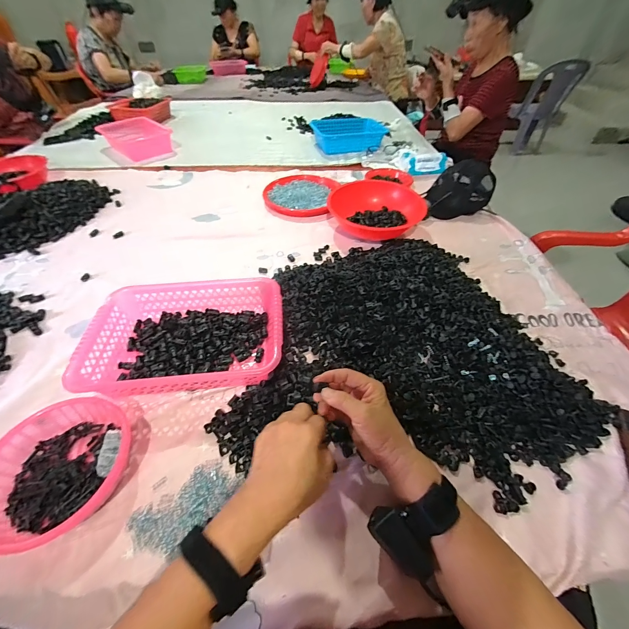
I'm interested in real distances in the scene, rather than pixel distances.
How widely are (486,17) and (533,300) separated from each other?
133.2 centimetres

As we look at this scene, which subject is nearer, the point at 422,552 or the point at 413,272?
the point at 422,552

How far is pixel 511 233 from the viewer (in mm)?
797

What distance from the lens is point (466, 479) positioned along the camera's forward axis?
0.388m

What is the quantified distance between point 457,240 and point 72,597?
36.71 inches

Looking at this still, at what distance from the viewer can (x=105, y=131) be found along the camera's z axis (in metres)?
1.220

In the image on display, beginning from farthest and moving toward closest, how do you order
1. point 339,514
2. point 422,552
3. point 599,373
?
point 599,373, point 339,514, point 422,552

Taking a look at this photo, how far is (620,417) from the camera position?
0.437m

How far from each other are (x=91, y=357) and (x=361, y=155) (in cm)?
117.5

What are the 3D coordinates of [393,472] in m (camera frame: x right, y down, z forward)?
(0.089, 0.178, 0.331)

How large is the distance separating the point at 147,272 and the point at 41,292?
0.210 metres

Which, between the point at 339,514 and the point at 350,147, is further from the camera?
the point at 350,147

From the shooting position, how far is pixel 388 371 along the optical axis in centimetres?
47.8

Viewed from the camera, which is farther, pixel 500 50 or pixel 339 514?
pixel 500 50

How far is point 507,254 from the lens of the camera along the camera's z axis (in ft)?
2.426

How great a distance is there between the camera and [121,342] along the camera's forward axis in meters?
0.520

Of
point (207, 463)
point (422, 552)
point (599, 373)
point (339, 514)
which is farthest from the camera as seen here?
point (599, 373)

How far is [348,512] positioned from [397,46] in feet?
8.889

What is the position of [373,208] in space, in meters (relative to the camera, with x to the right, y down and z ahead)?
(0.167, -0.300, 0.830)

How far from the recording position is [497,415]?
42.2 cm

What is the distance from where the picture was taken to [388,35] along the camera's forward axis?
1916 millimetres

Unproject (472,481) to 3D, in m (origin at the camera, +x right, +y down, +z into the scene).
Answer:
(0.208, 0.221, 0.386)

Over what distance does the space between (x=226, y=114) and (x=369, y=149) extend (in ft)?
2.918
